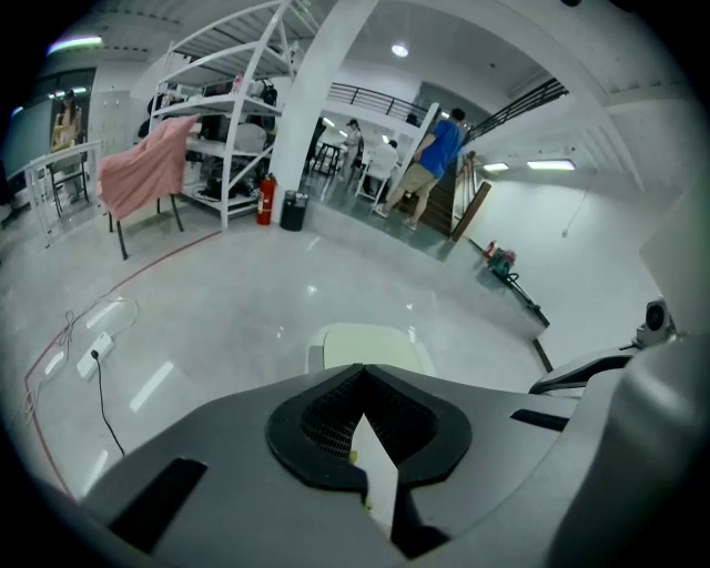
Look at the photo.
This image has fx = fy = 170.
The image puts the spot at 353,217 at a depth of one hundred forty-nine centimetres.
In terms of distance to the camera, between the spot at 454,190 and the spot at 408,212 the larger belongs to the spot at 454,190.
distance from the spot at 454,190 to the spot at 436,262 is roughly three hundred forty-five centimetres
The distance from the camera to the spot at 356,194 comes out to two hundred forty centimetres.
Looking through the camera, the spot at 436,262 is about one hundred fifty-one centimetres away.
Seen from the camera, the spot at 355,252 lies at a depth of one hundred fifty-nine centimetres.
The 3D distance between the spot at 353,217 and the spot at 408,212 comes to one hundred ninety-two centimetres.
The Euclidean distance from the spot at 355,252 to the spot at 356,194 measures one hundred thirty-four centimetres.
